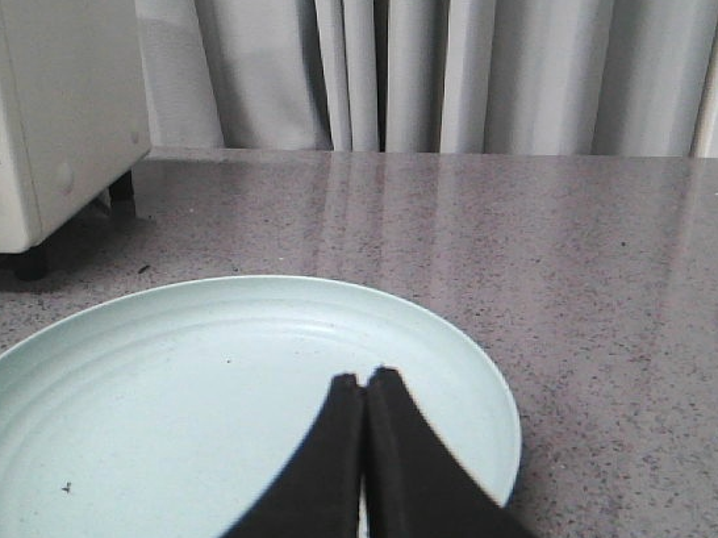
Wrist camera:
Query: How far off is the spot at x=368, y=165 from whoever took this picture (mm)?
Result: roughly 611 mm
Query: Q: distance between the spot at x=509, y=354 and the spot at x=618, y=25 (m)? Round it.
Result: roughly 0.48 m
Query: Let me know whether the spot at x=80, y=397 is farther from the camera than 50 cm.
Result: no
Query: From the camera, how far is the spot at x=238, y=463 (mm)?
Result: roughly 239 mm
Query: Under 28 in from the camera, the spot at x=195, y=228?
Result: yes
